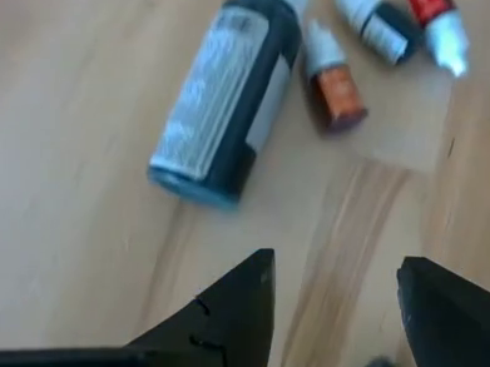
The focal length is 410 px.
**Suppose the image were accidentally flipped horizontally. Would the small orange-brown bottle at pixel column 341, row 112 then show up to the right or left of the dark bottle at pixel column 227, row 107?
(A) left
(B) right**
A

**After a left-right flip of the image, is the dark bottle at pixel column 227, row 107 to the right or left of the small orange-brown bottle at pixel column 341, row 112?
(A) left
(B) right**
B

